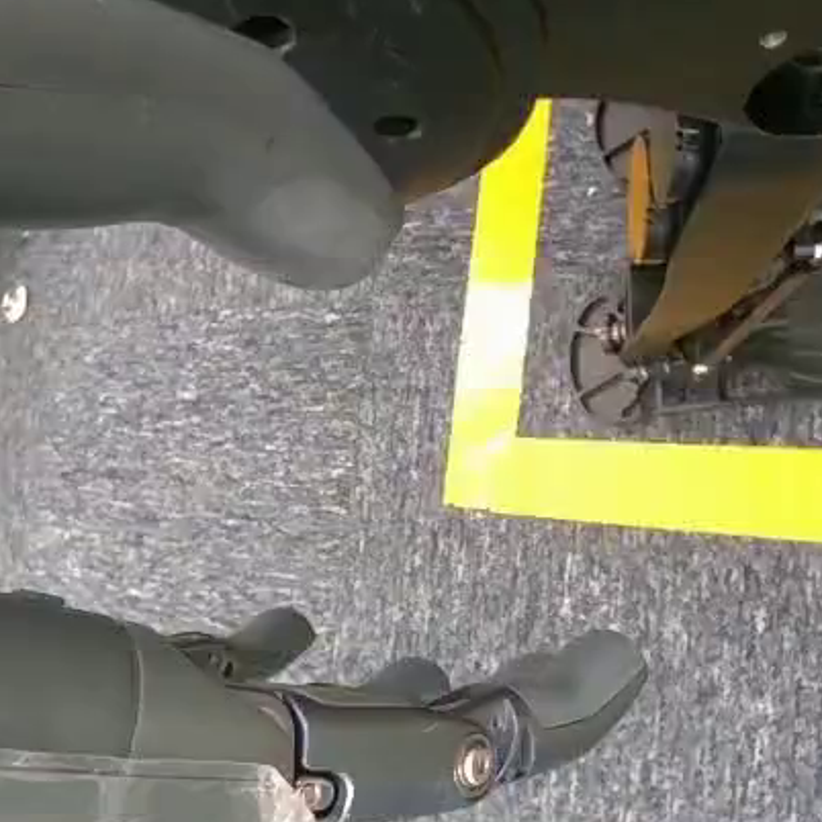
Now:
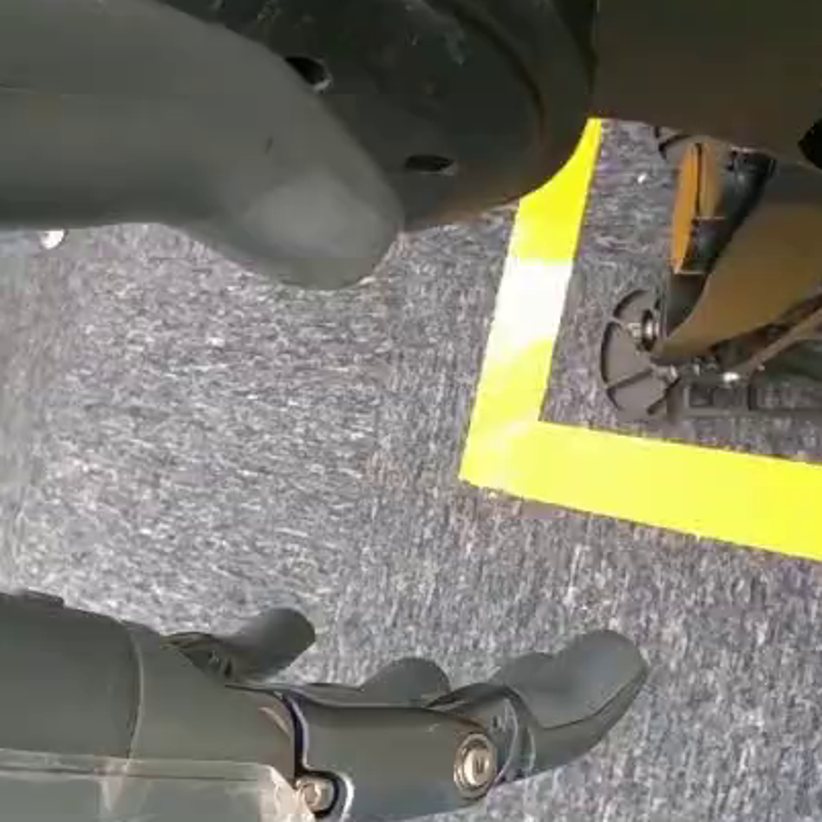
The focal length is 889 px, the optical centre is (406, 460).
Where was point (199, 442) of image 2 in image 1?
[179, 497]
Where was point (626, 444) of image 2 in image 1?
[605, 450]
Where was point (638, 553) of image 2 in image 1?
[630, 555]
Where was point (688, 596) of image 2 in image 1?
[683, 592]
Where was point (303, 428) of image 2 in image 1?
[283, 471]
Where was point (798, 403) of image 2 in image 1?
[768, 389]
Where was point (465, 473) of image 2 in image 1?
[449, 497]
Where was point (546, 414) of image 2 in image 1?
[523, 429]
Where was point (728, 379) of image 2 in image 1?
[698, 372]
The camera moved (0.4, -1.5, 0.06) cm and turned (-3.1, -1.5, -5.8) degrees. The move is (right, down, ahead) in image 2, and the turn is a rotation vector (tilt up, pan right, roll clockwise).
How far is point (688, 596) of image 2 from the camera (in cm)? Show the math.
Same point in image 1: (683, 592)
Lens distortion: small
Corrected for the turn = (683, 592) rotated by (3.1, 1.5, 5.8) degrees = (694, 573)
Disparity in y = 573 - 596 = -23 px
Pixels from centre = 573 - 460 = 113 px
Depth = (focal length * move down - pixels from centre * move ahead) / disparity = (889 * (-1.5) - 113 * 0.06) / (-23) = (-1333.5 - 6.78) / (-23) = -1340.28 / (-23) = 58.3 cm
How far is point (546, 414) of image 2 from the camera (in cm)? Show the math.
Same point in image 1: (523, 429)
Lens distortion: small
Corrected for the turn = (523, 429) rotated by (3.1, 1.5, 5.8) degrees = (552, 394)
Disparity in y = 394 - 414 = -20 px
Pixels from centre = 394 - 460 = -66 px
Depth = (focal length * move down - pixels from centre * move ahead) / disparity = (889 * (-1.5) - (-66) * 0.06) / (-20) = (-1333.5 - (-3.96)) / (-20) = -1329.54 / (-20) = 66.5 cm
